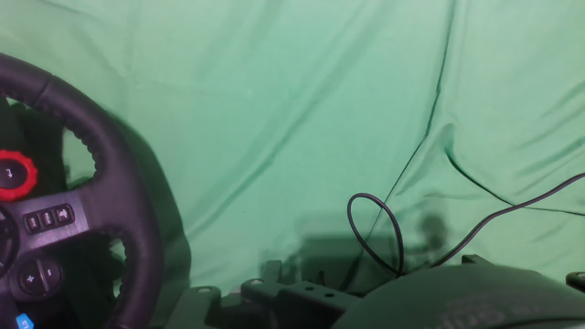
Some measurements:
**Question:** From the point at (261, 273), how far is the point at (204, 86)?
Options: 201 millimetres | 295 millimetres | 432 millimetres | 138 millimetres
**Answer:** 201 millimetres

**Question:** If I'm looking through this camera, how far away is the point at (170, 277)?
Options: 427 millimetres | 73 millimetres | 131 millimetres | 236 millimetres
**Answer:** 427 millimetres

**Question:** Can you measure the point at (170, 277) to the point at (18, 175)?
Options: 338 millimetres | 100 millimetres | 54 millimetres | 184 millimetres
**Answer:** 184 millimetres

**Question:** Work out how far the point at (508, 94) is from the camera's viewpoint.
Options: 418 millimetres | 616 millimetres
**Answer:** 418 millimetres

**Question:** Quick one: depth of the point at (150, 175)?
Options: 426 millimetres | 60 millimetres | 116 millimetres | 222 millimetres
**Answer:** 426 millimetres

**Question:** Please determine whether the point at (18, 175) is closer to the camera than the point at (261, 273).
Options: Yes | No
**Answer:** Yes

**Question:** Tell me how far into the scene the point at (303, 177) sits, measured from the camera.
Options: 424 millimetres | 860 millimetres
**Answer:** 424 millimetres

